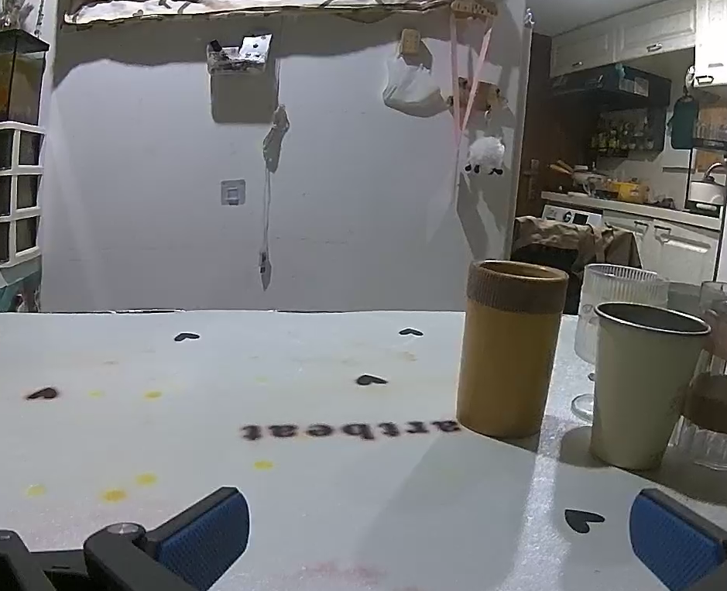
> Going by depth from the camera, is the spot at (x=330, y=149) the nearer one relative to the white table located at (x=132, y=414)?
no
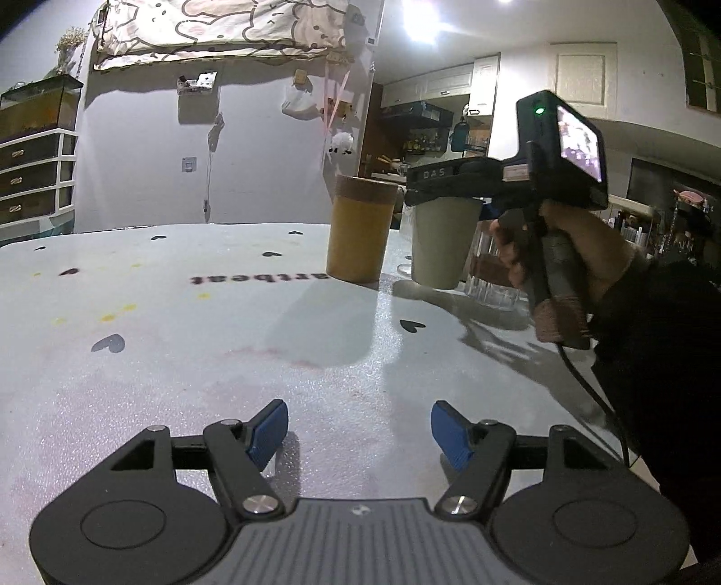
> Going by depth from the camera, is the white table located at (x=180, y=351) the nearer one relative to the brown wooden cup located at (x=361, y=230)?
yes
